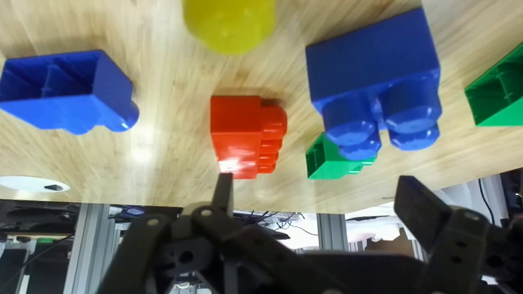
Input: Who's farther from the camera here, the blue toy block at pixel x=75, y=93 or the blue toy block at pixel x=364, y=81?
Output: the blue toy block at pixel x=75, y=93
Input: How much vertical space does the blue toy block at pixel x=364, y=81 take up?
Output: 0.061 meters
